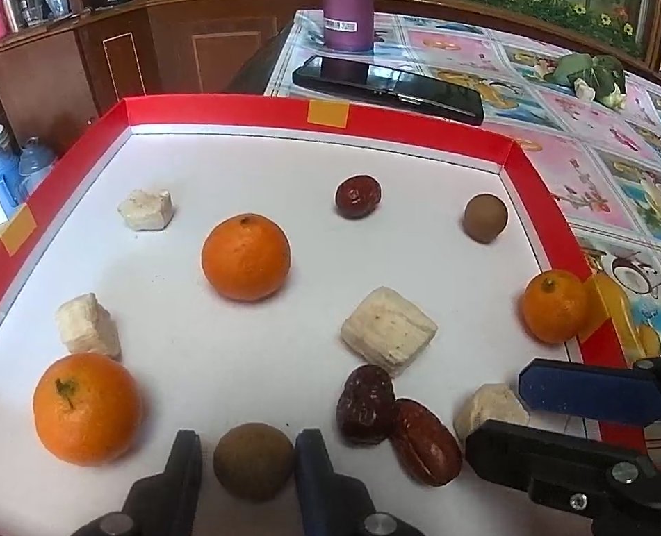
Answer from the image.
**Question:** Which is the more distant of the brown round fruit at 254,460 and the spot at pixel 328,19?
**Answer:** The spot at pixel 328,19.

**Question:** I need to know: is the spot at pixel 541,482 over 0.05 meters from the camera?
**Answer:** Yes.

